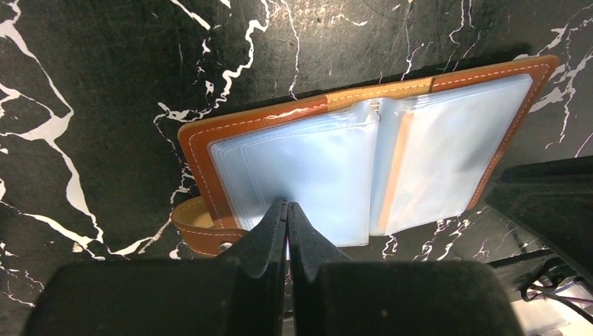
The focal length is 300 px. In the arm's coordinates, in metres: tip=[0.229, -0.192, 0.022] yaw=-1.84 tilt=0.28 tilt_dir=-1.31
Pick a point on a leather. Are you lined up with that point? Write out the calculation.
Leather: pixel (203, 220)
Going straight down, the gripper lands at: (283, 197)
Error right in the picture ≈ -0.039 m
Error up in the picture ≈ 0.002 m
Picture right, in the arm's axes = (cos(yaw), sin(yaw)) = (cos(-1.84), sin(-1.84)) = (-0.266, -0.964)
Picture up, in the arm's axes = (-sin(yaw), cos(yaw)) = (0.964, -0.266)
Move = error right * picture right + error up * picture up = -0.039 * (-0.266, -0.964) + 0.002 * (0.964, -0.266) = (0.012, 0.037) m
Target = tip + move = (0.229, -0.192) + (0.012, 0.037) = (0.241, -0.155) m
Distance to move = sqrt(0.012^2 + 0.037^2) = 0.039 m
Lined up (within 0.02 m)? 0.039 >= 0.02, so no
